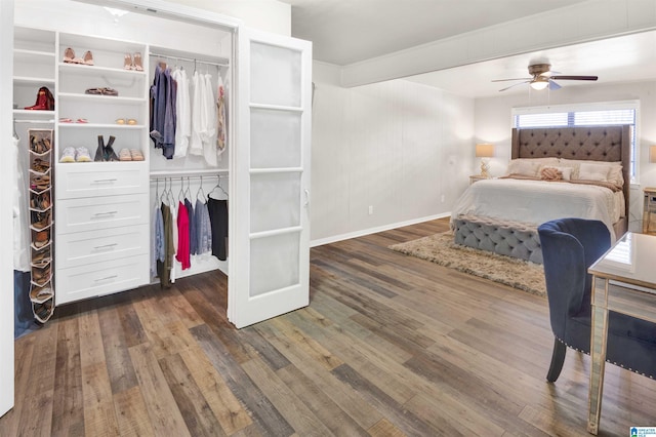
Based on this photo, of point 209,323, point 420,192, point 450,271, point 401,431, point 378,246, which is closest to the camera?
point 401,431

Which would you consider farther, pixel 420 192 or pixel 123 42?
pixel 420 192

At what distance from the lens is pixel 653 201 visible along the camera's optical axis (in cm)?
538

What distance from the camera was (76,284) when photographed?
2893 mm

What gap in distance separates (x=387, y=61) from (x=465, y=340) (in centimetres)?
337

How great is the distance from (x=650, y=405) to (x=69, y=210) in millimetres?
3840

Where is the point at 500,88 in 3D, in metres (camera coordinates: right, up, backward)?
(3.00, 2.25, -6.45)

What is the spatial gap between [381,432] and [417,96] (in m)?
5.64

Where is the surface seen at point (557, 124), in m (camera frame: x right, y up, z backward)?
(4.02, 1.65, -6.52)

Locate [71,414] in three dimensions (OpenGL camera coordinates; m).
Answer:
(-1.24, -0.95, -1.79)

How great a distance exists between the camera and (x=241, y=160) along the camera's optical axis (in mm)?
2611

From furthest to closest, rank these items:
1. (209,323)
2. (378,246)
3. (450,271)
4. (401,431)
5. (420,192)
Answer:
(420,192)
(378,246)
(450,271)
(209,323)
(401,431)

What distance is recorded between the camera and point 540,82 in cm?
461

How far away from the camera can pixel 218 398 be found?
193 centimetres

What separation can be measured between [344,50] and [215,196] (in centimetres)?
226

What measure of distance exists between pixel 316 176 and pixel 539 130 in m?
4.36

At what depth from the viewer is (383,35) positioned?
377 cm

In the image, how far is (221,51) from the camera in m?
3.58

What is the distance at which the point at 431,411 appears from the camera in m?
1.83

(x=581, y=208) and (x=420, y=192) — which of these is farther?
(x=420, y=192)

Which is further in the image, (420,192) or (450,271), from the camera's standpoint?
(420,192)

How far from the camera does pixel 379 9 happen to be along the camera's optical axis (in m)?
3.11

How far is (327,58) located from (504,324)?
3.69m
